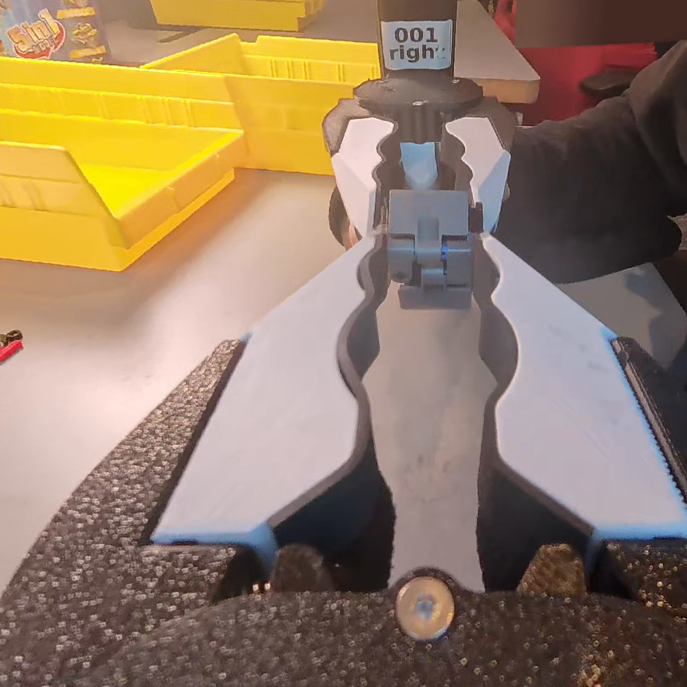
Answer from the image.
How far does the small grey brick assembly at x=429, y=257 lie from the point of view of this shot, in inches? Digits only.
5.3
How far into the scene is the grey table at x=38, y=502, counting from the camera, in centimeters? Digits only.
27.3
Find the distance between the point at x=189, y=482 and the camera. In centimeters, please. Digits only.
7.7
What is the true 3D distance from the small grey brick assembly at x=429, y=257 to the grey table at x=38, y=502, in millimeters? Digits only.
231
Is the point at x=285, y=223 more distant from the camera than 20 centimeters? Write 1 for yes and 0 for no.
1
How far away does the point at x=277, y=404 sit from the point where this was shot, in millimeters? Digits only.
86
